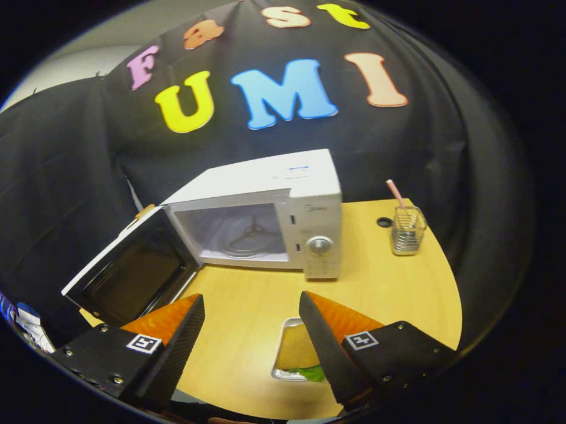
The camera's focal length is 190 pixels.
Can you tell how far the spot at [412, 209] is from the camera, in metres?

It's about 0.454 m away.

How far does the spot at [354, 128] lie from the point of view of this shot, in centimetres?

I'd say 59.6 cm.

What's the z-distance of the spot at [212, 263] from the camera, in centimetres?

Somewhere near 51.0 cm.

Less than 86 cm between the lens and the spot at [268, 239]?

yes

